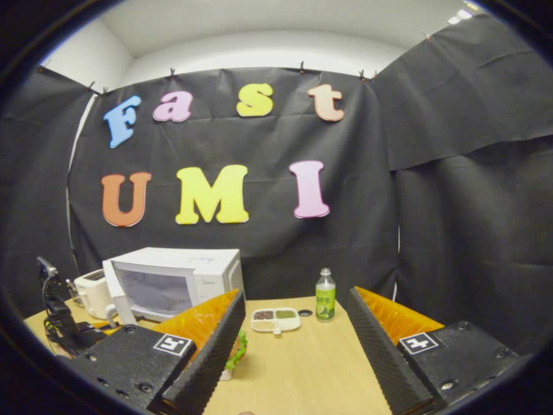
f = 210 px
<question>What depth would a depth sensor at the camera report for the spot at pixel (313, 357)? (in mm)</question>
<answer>About 387 mm</answer>
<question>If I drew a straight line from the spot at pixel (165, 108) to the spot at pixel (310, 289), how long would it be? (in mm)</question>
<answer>About 1325 mm</answer>
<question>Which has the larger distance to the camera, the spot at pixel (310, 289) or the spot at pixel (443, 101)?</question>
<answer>The spot at pixel (310, 289)</answer>
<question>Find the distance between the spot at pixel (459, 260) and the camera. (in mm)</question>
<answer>About 513 mm</answer>
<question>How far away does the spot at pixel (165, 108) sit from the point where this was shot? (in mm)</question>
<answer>About 914 mm</answer>
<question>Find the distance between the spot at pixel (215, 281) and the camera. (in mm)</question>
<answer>About 497 mm</answer>
